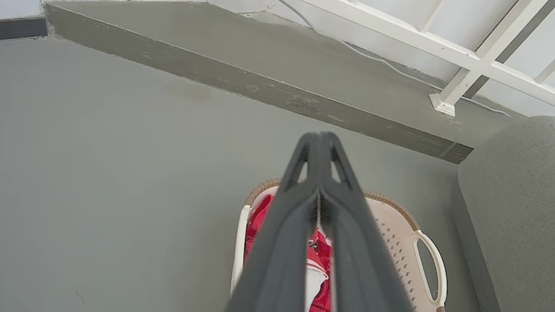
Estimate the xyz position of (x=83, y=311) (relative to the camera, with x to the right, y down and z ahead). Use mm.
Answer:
(-245, 197, 439)

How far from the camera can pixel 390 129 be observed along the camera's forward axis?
80.6 centimetres

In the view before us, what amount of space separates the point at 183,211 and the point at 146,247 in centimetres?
7.9

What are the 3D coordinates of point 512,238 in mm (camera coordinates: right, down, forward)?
(389, 138, 506)

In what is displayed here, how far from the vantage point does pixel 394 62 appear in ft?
3.312

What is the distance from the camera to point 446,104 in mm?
893

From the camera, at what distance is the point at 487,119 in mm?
969

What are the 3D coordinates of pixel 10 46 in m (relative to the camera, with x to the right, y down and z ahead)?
(-0.533, -0.217, 0.650)

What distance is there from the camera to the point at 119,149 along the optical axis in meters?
0.592

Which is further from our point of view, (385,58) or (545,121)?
(385,58)

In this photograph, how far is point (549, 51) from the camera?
91.6 centimetres

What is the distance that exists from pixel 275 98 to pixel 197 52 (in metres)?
0.204

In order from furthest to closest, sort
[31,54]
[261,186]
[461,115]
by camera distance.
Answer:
[461,115] > [31,54] > [261,186]

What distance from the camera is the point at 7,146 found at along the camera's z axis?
1.749 ft

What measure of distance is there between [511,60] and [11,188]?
1.297 m

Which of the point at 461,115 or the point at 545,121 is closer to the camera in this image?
the point at 545,121

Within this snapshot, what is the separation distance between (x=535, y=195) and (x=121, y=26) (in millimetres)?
843

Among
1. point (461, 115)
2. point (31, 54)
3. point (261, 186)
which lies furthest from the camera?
point (461, 115)

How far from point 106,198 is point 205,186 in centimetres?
15.5

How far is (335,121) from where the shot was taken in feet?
2.639

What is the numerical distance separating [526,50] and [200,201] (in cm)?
107.7

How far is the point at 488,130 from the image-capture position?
3.057 ft
